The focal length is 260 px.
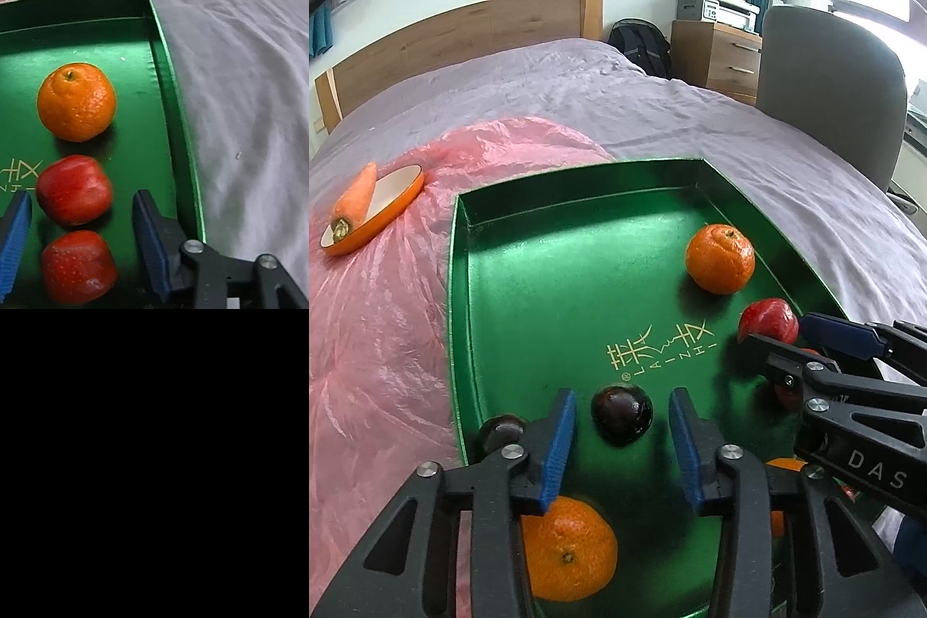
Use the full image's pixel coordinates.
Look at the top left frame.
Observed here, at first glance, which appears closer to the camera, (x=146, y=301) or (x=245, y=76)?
(x=146, y=301)

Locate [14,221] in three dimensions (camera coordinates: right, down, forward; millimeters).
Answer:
(-49, 26, 84)

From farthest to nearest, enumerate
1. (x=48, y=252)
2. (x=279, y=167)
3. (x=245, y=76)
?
(x=245, y=76) → (x=279, y=167) → (x=48, y=252)

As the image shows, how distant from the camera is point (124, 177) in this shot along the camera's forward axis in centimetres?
14.0

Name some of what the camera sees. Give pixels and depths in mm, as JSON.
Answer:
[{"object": "orange", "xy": [77, 108], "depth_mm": 123}, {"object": "red apple", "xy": [75, 190], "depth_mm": 105}]

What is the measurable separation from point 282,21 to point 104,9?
0.173 meters

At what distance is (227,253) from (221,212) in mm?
21

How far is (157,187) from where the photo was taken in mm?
139

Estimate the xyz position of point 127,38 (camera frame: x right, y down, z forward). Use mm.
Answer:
(-18, -92, 196)

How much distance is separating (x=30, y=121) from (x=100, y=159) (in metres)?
0.055

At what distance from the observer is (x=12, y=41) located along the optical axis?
0.623 feet

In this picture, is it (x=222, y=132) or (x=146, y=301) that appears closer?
(x=146, y=301)

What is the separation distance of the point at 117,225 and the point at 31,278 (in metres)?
0.051

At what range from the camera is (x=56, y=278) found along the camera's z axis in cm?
9.1

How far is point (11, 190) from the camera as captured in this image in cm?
12.9

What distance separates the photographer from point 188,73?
17.9cm

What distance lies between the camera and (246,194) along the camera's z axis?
13.4 centimetres

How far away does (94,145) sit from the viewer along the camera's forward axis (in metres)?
0.148
